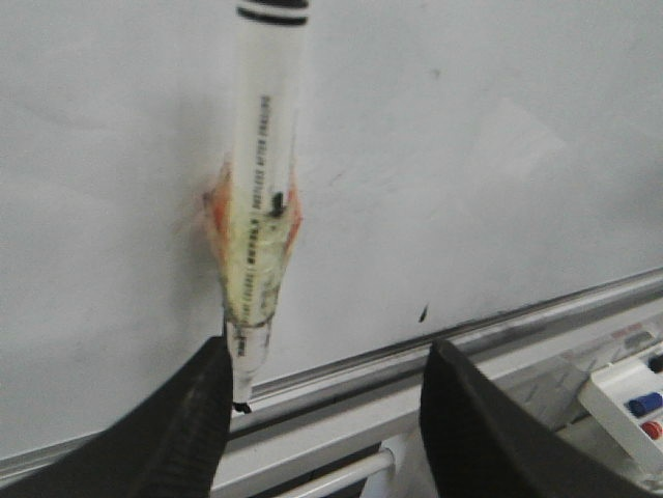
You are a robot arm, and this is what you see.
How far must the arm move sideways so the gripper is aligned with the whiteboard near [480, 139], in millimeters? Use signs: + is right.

+59

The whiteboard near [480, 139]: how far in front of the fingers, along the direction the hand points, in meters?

0.098

